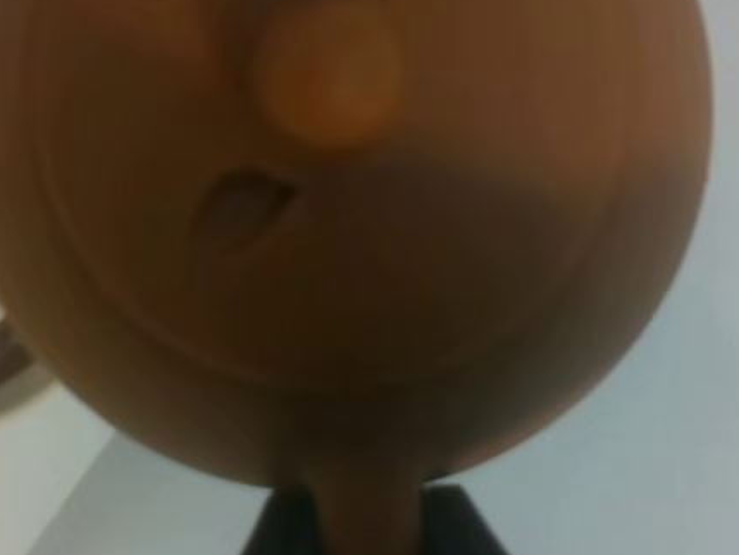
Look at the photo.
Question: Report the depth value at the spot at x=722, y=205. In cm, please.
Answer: Approx. 37.3 cm

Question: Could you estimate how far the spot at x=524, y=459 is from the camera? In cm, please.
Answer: Approx. 41.2 cm

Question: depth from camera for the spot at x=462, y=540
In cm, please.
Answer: Approx. 10.1 cm

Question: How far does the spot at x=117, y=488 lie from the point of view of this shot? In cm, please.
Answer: Approx. 45.2 cm

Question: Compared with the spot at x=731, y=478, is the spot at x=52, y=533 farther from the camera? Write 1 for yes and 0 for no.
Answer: 1

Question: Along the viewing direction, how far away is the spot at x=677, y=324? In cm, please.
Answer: Approx. 38.5 cm

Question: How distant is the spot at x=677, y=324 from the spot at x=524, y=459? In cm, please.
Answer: Approx. 7.9 cm

